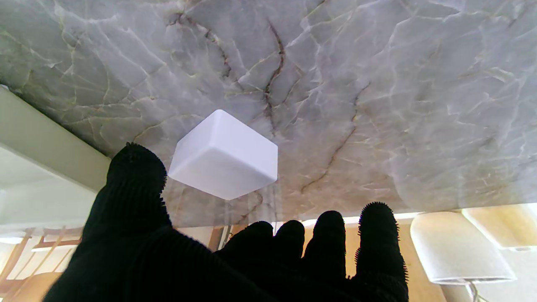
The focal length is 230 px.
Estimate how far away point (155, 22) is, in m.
0.106
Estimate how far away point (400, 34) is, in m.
0.106
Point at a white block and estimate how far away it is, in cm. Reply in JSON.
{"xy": [224, 155], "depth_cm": 14.3}
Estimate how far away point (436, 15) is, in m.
0.098
